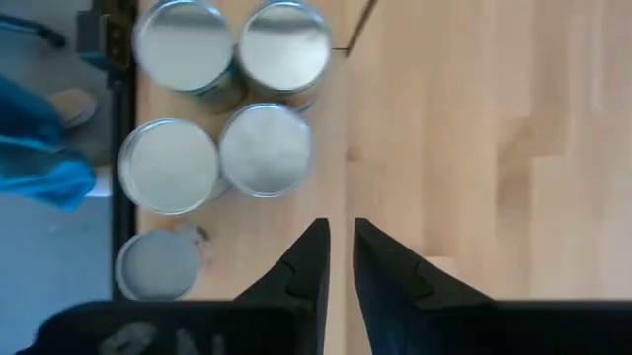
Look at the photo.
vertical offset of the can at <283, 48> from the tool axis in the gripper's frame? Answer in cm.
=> Move 6.2 cm up.
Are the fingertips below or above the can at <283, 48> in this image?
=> The fingertips appear below the can at <283, 48> in the image.
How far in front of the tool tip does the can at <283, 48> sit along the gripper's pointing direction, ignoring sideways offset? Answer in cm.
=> 15.7 cm or so.
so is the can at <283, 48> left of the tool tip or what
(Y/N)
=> Y
